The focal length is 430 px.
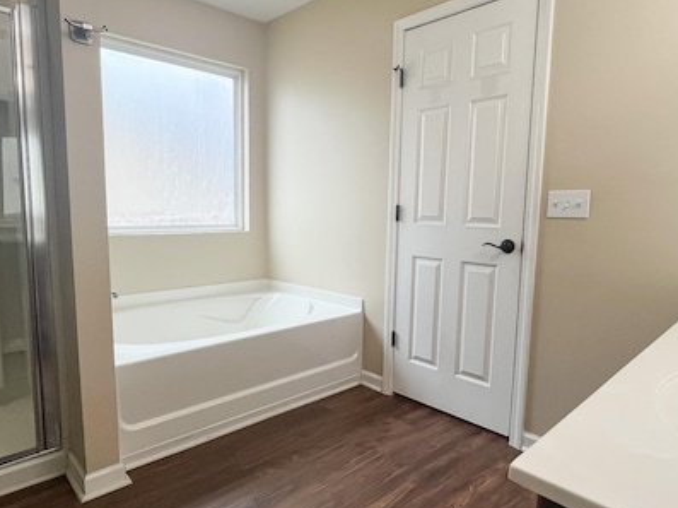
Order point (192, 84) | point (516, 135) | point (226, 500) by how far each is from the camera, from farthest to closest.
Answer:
point (192, 84), point (516, 135), point (226, 500)

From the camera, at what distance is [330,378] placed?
2.52 meters

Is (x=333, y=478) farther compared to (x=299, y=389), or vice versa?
(x=299, y=389)

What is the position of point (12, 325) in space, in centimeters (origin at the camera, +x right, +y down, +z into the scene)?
(-158, 35, 204)

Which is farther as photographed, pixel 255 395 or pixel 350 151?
pixel 350 151

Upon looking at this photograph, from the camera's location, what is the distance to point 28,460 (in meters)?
1.66

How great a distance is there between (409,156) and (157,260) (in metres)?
1.70

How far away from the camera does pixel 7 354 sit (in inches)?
81.7

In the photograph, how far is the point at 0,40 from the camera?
72.6 inches

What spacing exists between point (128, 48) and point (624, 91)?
2.59 meters

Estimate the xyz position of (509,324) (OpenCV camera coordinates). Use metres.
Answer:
(0.78, 0.32, 2.00)

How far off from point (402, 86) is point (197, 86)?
57.3 inches

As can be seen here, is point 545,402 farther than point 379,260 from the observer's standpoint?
No

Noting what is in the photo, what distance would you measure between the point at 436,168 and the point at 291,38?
1492 millimetres

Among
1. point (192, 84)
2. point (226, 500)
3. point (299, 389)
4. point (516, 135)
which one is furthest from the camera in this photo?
point (192, 84)

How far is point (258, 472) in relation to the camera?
5.77 ft

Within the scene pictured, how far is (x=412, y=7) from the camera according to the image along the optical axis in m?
2.25

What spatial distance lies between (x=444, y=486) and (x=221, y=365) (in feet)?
3.61

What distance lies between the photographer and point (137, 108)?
2678 millimetres

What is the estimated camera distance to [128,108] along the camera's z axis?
8.68 feet

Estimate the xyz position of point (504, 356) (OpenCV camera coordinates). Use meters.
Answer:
(0.77, 0.48, 2.03)

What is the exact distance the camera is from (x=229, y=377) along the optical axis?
6.77 feet

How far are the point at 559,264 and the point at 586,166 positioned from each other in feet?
1.33
